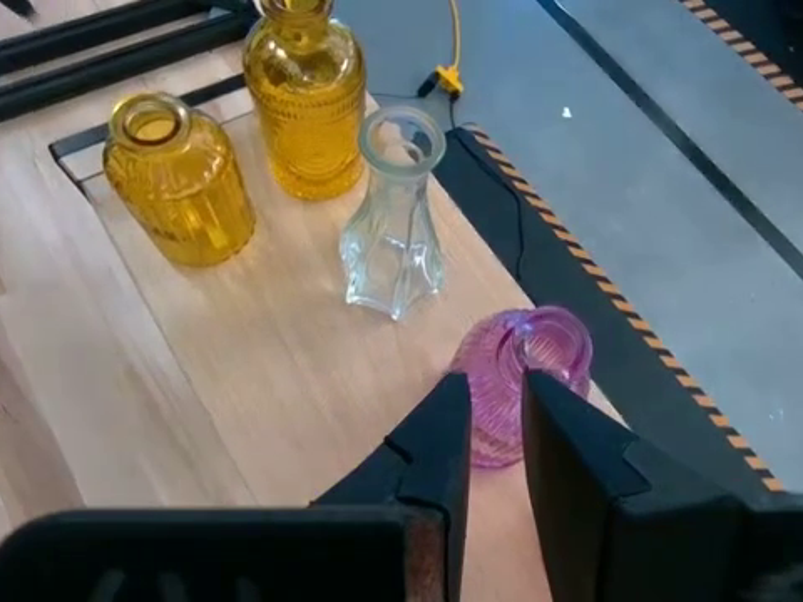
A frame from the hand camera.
the yellow vase located at <173, 174> size along longest axis: 4 inches
the yellow vase located at <173, 174> width estimate: 2 inches
distant one of the pink ribbed vase located at <537, 340>, the yellow vase located at <173, 174>: the yellow vase
d(the pink ribbed vase located at <537, 340>, the yellow vase located at <173, 174>): 7 inches
